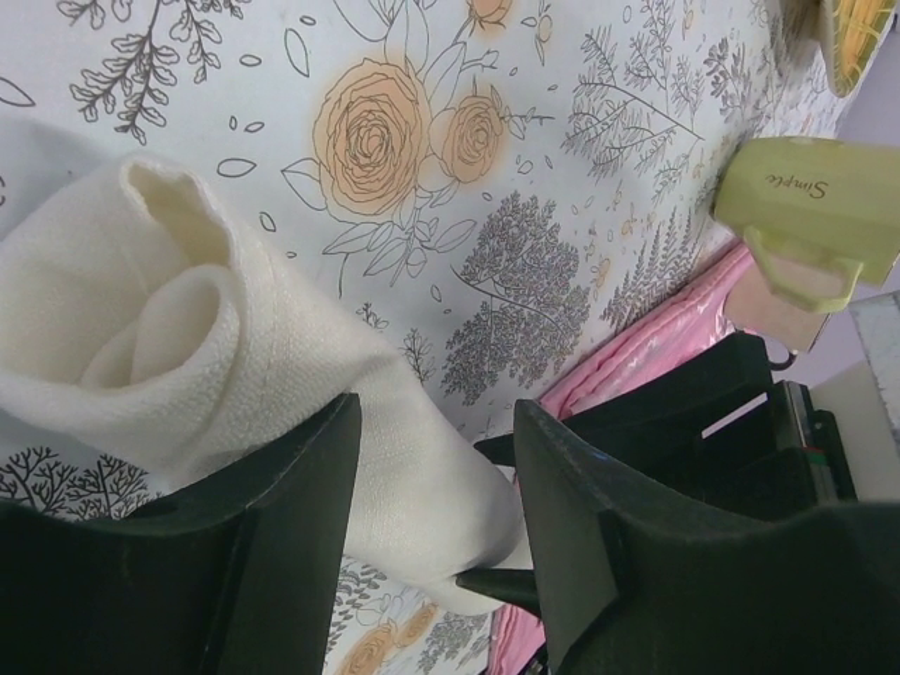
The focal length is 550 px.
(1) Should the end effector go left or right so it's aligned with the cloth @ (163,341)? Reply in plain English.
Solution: Left, judging by the image.
